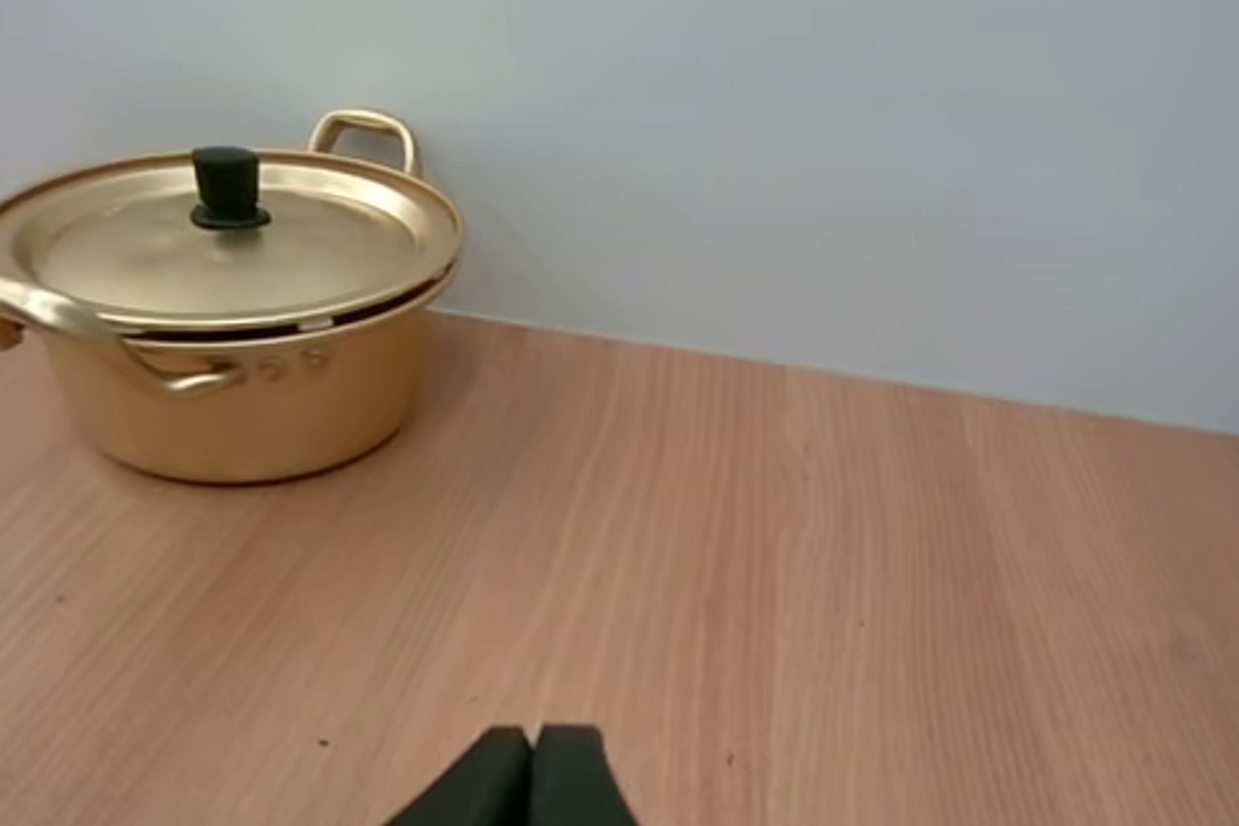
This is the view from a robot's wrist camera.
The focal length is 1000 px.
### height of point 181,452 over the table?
Around 1.8 cm.

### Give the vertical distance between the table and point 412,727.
Around 0.0 cm.

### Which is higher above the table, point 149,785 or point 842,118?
Point 842,118.

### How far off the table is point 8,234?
Around 7.4 cm.

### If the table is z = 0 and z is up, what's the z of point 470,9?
Around 13.9 cm.

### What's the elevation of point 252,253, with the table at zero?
Around 7.5 cm.

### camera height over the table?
Around 22.1 cm.

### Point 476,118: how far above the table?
Around 9.5 cm.

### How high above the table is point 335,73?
Around 10.6 cm.

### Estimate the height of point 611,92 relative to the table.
Around 11.4 cm.

